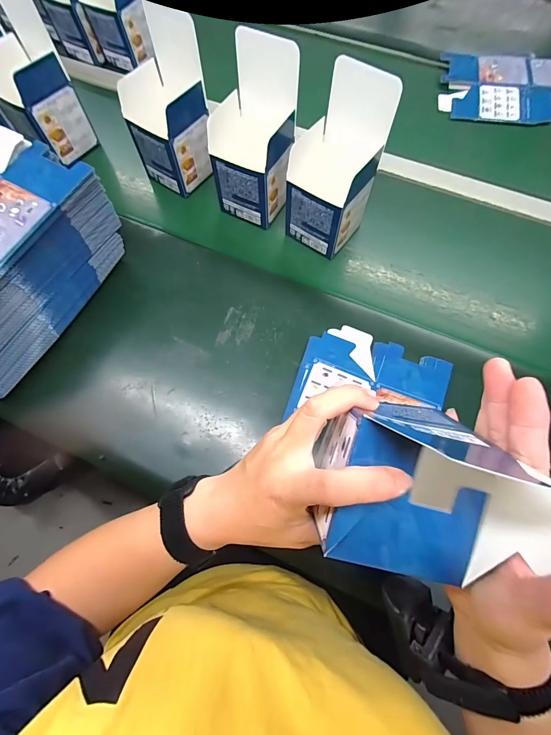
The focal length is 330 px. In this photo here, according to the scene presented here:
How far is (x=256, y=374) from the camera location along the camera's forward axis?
41.0 centimetres

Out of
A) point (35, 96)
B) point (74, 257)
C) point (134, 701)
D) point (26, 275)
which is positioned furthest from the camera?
point (35, 96)

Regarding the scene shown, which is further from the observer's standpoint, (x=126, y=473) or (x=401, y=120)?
(x=401, y=120)

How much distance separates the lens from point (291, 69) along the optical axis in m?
0.36

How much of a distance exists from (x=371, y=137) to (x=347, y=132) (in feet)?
0.09

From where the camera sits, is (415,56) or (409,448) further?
(415,56)

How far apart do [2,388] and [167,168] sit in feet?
1.17

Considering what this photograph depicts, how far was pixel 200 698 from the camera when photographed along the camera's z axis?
6.92 inches

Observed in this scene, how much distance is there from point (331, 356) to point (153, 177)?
0.39 metres

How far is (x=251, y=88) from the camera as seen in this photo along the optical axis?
0.39 m

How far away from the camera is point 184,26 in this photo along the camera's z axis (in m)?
0.37

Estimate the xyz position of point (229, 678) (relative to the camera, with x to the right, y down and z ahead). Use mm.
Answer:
(-26, 177, 188)

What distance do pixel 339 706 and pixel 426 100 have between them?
30.81 inches

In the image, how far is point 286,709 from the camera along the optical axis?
0.18 meters

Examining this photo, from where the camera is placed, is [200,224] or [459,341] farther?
[200,224]

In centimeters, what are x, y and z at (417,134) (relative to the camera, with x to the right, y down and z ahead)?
(25.0, -40.8, 57.9)

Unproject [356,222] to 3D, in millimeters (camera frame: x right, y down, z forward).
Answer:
(111, -200, 455)

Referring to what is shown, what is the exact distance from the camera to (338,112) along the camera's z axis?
1.188ft

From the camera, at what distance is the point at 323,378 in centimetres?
39.4

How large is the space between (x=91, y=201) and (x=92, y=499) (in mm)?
986

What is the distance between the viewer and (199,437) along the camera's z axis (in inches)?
15.06

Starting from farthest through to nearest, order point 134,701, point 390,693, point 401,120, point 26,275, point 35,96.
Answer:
point 401,120, point 35,96, point 26,275, point 390,693, point 134,701

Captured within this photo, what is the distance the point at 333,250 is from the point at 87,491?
105.4 centimetres
